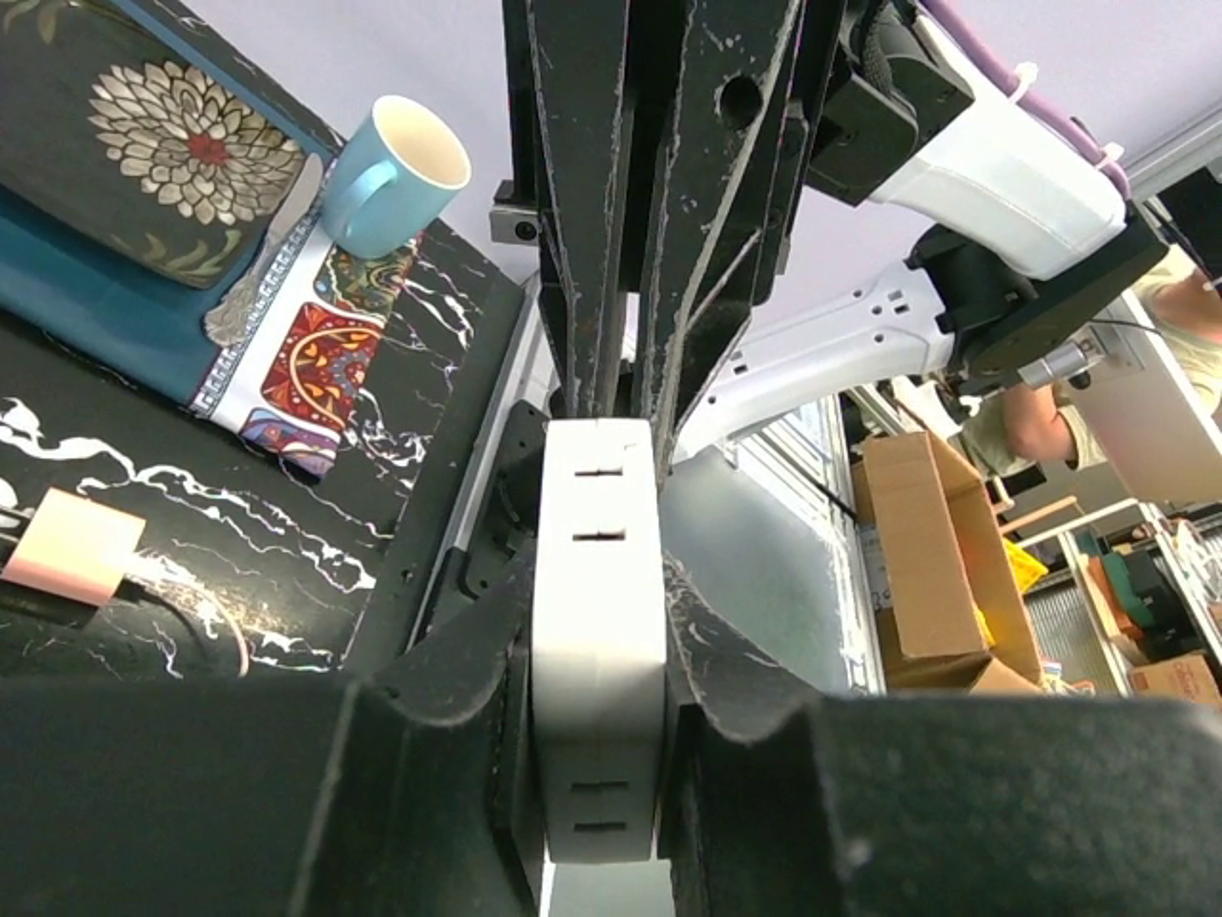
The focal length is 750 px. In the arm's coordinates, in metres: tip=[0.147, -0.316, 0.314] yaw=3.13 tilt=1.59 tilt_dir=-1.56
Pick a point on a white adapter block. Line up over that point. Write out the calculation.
White adapter block: pixel (600, 593)
Where the gripper would land: (120, 858)
Gap right in the image ≈ -0.028 m (as if seen from straight overhead; perspective puts the point's pixel right of the landing spot)
Gap up in the image ≈ -0.033 m (as if seen from straight overhead; perspective puts the point's pixel above the landing spot)
Image right, in the arm's axes = (cos(yaw), sin(yaw)) = (cos(3.13), sin(3.13)) = (-1.000, 0.012)
Image up, in the arm's axes = (-sin(yaw), cos(yaw)) = (-0.012, -1.000)
Move = gap right × image right + gap up × image up = -0.028 × (-1.000, 0.012) + (-0.033) × (-0.012, -1.000) = (0.028, 0.033) m
Target = tip + move = (0.147, -0.316) + (0.028, 0.033) = (0.175, -0.283) m
Distance to move = √(0.028² + 0.033²) = 0.043 m
Lined up to begin with (within 0.02 m)? 0.043 ≥ 0.02, so no
